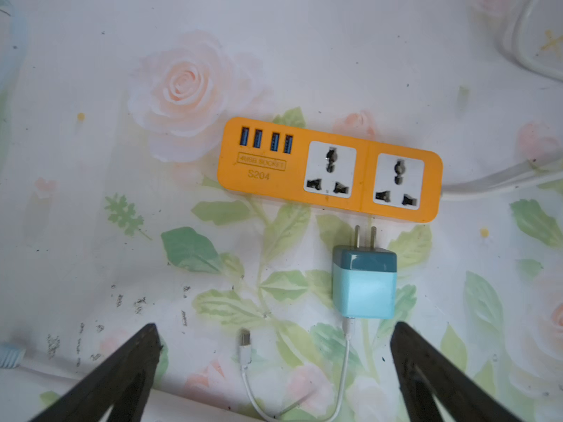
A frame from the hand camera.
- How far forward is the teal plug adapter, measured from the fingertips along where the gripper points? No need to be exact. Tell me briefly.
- Estimated 69 millimeters.
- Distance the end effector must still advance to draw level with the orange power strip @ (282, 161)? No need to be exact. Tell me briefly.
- Close to 100 millimeters.
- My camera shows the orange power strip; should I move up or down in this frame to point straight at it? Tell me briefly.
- Up, toward the orange power strip.
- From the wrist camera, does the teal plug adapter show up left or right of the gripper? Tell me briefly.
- I'd say right.
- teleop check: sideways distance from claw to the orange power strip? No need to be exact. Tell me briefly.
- Something like 2 millimeters right.
